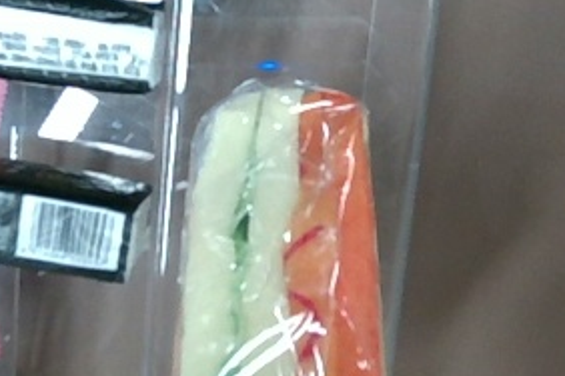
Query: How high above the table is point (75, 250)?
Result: 14.2 cm.
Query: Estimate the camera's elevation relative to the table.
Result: 37.6 cm.
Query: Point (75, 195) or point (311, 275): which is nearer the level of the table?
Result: Point (75, 195).
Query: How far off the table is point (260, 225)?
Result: 19.0 cm.
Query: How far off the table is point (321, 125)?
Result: 16.9 cm.
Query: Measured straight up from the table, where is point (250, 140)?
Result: 17.3 cm.
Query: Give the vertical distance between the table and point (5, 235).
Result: 14.3 cm.
